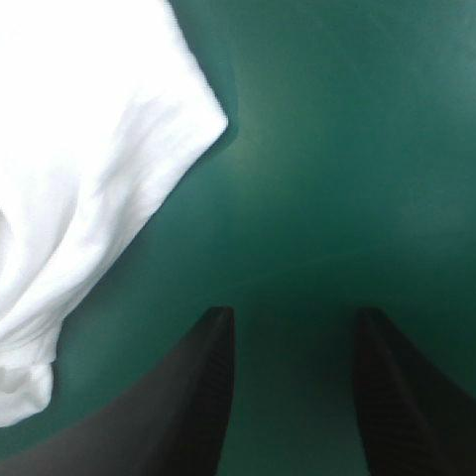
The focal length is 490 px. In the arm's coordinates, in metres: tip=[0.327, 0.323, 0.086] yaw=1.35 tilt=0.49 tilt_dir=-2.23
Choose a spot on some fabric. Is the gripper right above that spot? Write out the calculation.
Fabric: at (95, 104)
Where the gripper would land: (294, 343)
Error right in the picture ≈ -0.046 m
Error up in the picture ≈ 0.057 m
Picture right, in the arm's axes = (cos(yaw), sin(yaw)) = (cos(1.35), sin(1.35)) = (0.219, 0.976)
Picture up, in the arm's axes = (-sin(yaw), cos(yaw)) = (-0.976, 0.219)
Move = error right × picture right + error up × picture up = -0.046 × (0.219, 0.976) + 0.057 × (-0.976, 0.219) = (-0.066, -0.032) m
Target = tip + move = (0.327, 0.323) + (-0.066, -0.032) = (0.261, 0.291) m
Distance to move = √((-0.066)² + (-0.032)²) = 0.073 m
Lined up (within 0.02 m)? 0.073 ≥ 0.02, so no
